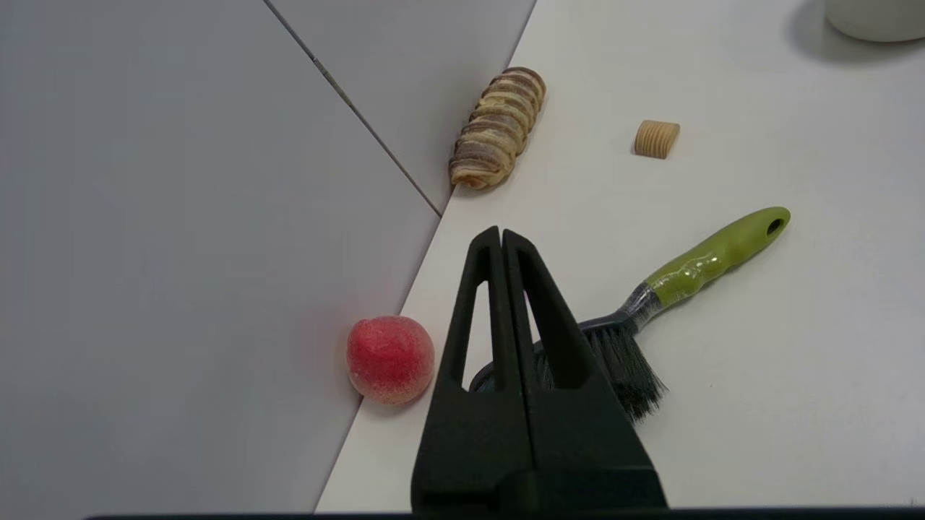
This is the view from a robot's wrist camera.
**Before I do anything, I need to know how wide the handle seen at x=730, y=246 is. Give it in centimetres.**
2.6

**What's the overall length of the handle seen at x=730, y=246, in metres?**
0.115

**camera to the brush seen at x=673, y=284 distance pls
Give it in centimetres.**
33.9

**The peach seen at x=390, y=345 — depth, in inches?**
14.3

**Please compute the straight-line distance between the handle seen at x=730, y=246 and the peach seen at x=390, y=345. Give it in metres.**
0.263

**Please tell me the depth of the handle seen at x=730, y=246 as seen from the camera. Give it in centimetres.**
33.6

